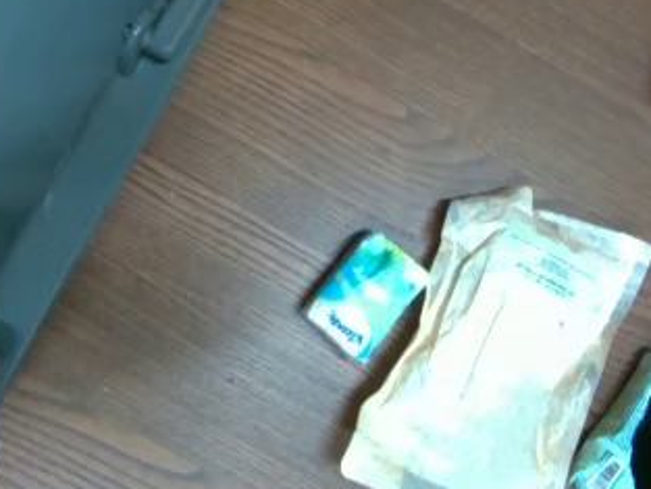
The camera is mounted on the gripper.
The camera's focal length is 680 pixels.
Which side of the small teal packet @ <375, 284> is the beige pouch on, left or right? right
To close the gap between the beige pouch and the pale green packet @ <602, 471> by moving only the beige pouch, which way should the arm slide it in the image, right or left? right
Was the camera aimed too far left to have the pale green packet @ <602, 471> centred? yes
